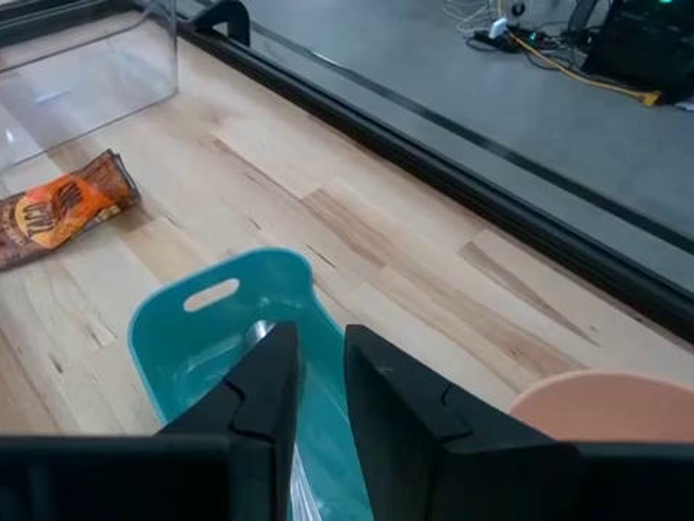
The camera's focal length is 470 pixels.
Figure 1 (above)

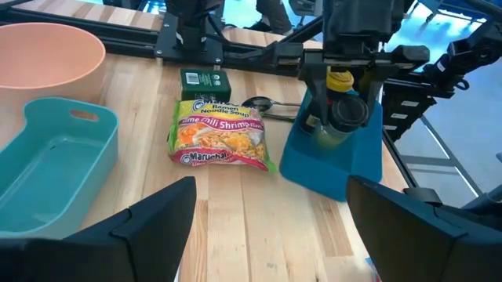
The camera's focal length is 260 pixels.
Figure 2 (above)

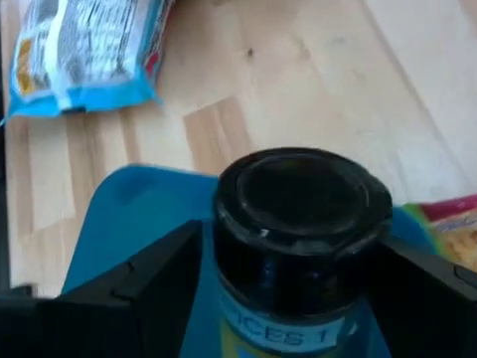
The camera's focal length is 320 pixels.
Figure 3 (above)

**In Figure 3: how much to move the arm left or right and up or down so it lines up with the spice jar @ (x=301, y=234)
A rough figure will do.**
Right 2 millimetres, then up 17 millimetres

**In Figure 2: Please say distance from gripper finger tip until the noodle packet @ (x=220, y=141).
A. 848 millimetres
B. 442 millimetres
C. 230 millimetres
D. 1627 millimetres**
C

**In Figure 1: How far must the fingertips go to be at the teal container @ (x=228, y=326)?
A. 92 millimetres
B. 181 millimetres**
B

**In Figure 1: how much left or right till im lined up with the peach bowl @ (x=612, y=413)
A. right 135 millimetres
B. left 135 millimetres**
A

